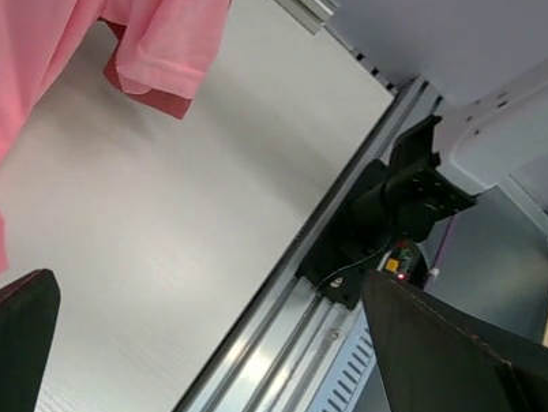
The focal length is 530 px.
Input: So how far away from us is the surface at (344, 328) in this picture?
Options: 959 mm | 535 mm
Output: 535 mm
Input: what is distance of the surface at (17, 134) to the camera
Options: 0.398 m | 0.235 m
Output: 0.398 m
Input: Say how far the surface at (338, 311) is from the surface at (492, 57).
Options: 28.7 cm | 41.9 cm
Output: 41.9 cm
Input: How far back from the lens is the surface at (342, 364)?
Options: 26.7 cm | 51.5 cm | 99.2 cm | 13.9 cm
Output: 51.5 cm
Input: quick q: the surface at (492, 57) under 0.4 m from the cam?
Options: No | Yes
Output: No
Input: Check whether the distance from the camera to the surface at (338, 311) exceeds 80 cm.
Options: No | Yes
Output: No
